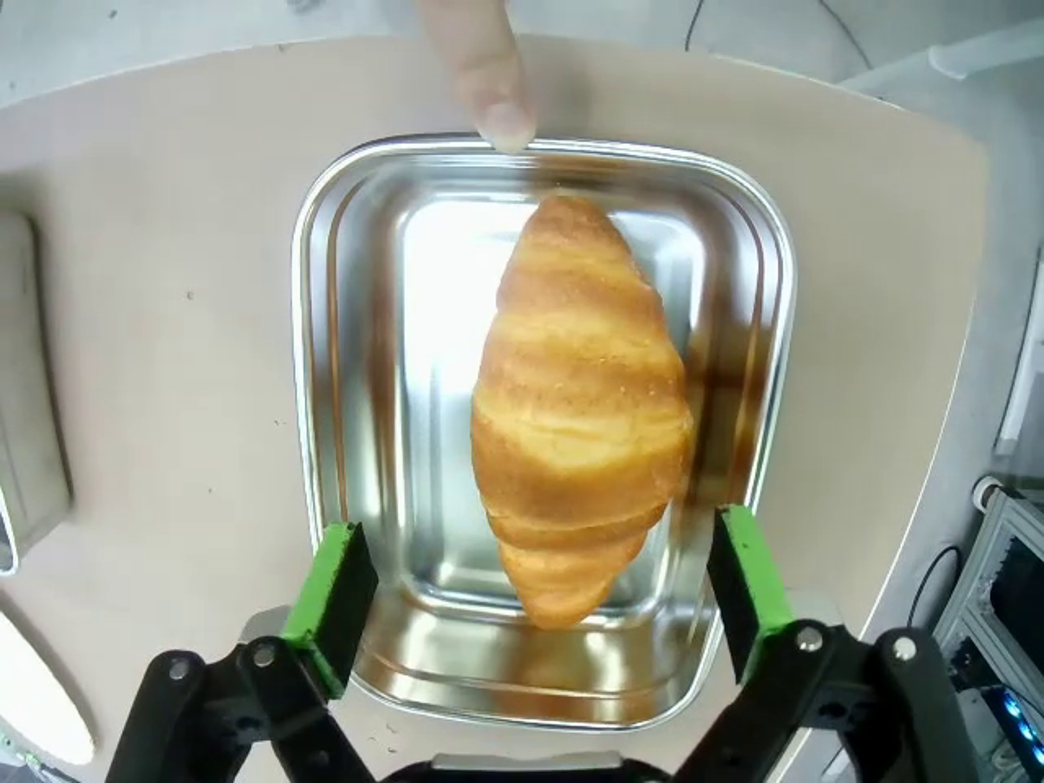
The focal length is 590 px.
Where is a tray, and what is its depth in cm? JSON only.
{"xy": [411, 221], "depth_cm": 18.0}
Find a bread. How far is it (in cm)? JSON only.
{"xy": [581, 420], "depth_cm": 15.3}
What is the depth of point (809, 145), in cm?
16.7
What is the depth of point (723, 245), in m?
0.16
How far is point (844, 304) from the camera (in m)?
0.18
